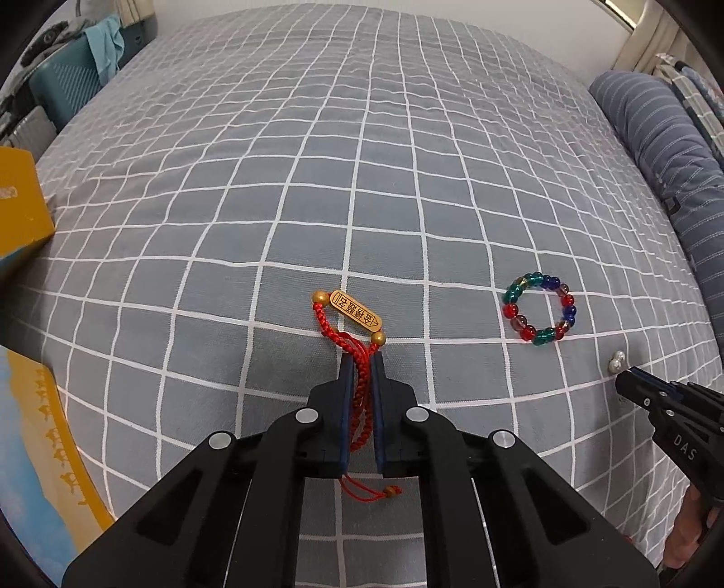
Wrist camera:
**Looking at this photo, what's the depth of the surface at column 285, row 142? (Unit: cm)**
Roughly 21.8 cm.

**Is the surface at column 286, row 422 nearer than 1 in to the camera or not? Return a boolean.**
False

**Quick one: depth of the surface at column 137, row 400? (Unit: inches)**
Roughly 4.4 in.

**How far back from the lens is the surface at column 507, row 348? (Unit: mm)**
Roughly 148 mm.

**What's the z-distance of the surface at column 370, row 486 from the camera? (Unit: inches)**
Roughly 4.4 in.

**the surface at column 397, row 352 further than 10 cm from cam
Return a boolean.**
True

